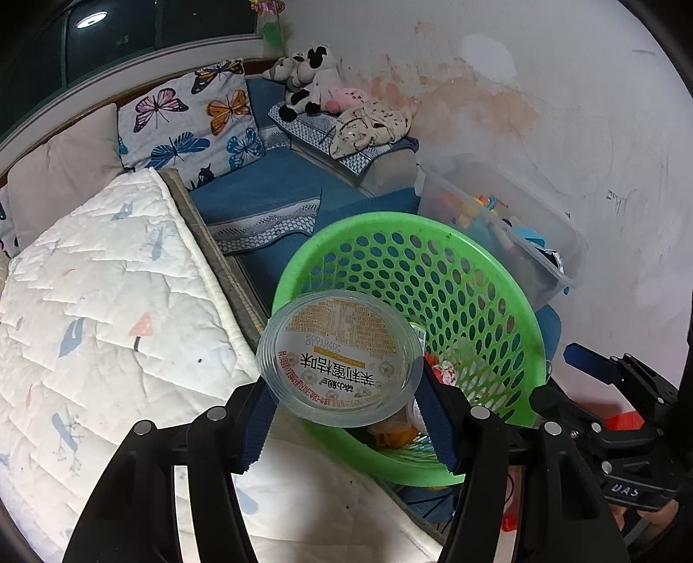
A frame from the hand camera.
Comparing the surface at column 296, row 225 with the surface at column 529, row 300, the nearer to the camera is the surface at column 529, row 300.
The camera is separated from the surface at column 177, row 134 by 69.4 cm.
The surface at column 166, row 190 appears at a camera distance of 29.6 cm.
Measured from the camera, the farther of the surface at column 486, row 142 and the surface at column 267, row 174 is the surface at column 267, row 174.
